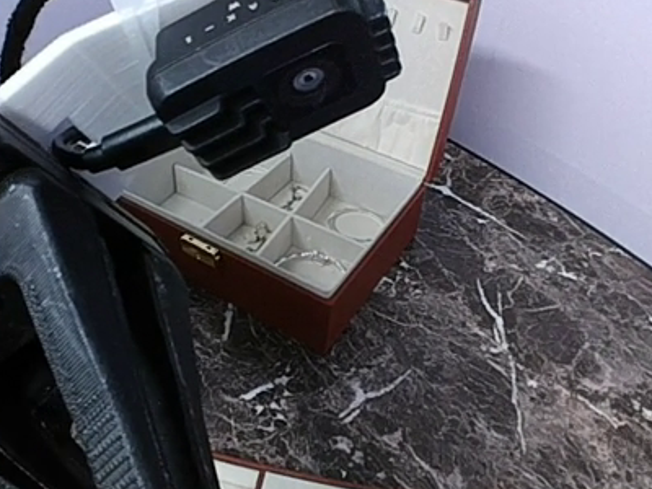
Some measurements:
Prompt: Measure the box near (338, 310) to the surface at (468, 248), straight line.
Response: 7.2 inches

Prompt: How far back from the box near (338, 310) is the surface at (320, 276) along the optical axis?
Response: 2.9 inches

Prompt: At what distance from the camera does the surface at (202, 321) appear?
Response: 17.1 inches

Prompt: is the surface at (468, 248) behind the surface at (318, 70) depth-wise
Return a boolean.
Response: true

Prompt: Can you tell how far the surface at (577, 31) is from the camera?
Response: 20.2 inches

Prompt: From this vantage point, how far off is the surface at (568, 303)?
Response: 18.9 inches

Prompt: What's the depth of the surface at (400, 317) in this frame?
Response: 17.9 inches

